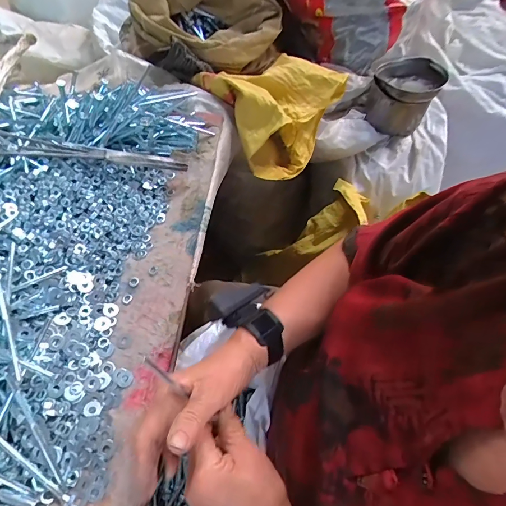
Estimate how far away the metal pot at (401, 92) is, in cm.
83.0
